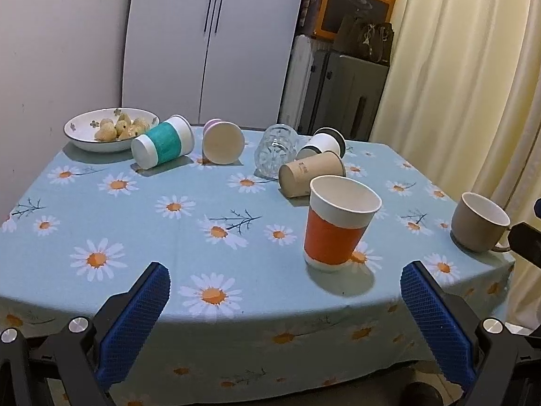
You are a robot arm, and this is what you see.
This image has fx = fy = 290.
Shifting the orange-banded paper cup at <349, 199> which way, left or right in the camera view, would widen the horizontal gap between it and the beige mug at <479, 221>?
left
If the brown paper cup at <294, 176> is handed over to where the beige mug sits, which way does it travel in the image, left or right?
right
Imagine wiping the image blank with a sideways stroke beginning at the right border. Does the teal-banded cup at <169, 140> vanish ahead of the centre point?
no
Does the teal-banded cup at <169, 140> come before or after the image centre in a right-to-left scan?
after
